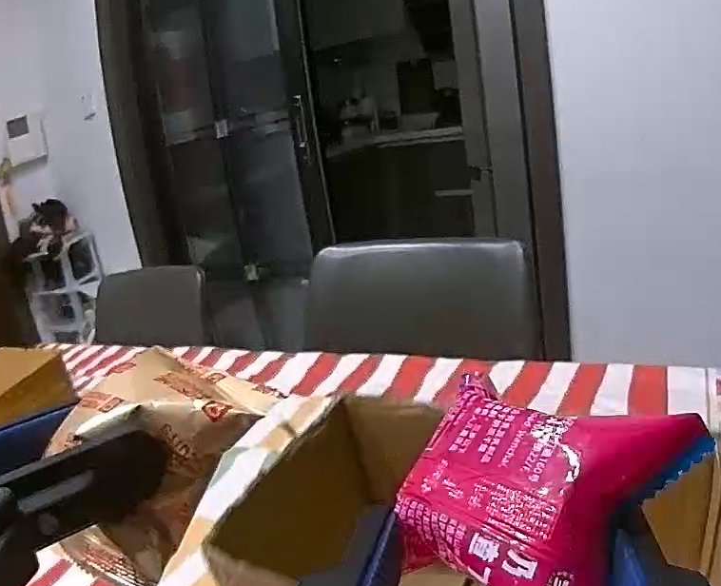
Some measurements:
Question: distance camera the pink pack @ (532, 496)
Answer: 3.6 inches

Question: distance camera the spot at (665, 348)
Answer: 51.7 inches

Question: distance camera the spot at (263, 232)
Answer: 77.8 inches

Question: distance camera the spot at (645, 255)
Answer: 49.7 inches

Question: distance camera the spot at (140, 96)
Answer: 79.2 inches

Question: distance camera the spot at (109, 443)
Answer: 5.1 inches

